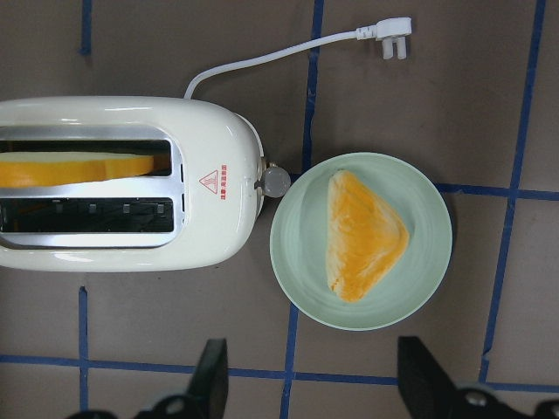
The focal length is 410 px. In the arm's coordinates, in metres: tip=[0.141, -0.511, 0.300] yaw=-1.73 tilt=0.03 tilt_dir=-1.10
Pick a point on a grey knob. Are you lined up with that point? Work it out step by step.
Grey knob: pixel (277, 179)
Going straight down, the gripper lands at: (287, 240)
Error right in the picture ≈ -0.011 m
Error up in the picture ≈ 0.069 m
Picture right, in the arm's axes = (cos(yaw), sin(yaw)) = (cos(-1.73), sin(-1.73)) = (-0.159, -0.987)
Picture up, in the arm's axes = (-sin(yaw), cos(yaw)) = (0.987, -0.159)
Move = error right · picture right + error up · picture up = -0.011 · (-0.159, -0.987) + 0.069 · (0.987, -0.159) = (0.070, 0.000) m
New position = tip + move = (0.141, -0.511) + (0.070, 0.000) = (0.211, -0.511) m
Length of the move = √(0.070² + 0.000²) = 0.070 m
Lined up (within 0.02 m)? 0.070 ≥ 0.02, so no
